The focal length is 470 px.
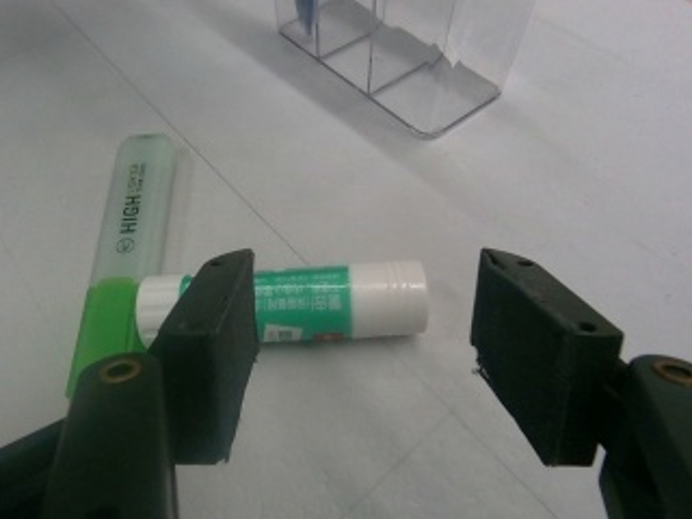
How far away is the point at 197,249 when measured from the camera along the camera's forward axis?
19.2 centimetres

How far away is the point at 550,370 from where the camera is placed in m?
0.07

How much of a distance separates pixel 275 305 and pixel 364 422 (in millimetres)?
49

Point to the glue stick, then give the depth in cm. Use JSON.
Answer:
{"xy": [342, 301], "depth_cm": 15.3}

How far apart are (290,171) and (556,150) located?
0.13m

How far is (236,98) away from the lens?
0.801ft

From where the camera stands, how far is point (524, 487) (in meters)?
0.15

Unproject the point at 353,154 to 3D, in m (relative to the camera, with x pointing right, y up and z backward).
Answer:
(0.003, 0.050, -0.223)

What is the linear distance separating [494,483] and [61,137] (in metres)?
0.24

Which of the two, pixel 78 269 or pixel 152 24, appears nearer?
pixel 78 269

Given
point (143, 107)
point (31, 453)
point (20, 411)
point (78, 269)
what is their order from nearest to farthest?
point (31, 453), point (20, 411), point (78, 269), point (143, 107)

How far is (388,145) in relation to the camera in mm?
226

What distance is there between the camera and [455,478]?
0.15 meters

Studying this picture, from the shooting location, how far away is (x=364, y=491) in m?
0.14

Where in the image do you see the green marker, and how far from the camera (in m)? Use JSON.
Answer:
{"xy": [126, 269], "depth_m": 0.169}

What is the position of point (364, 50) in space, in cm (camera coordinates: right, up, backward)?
(0.9, 10.0, -22.5)

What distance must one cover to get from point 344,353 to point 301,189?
0.263 ft

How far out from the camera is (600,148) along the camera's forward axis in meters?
0.23

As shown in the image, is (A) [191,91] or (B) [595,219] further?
(A) [191,91]
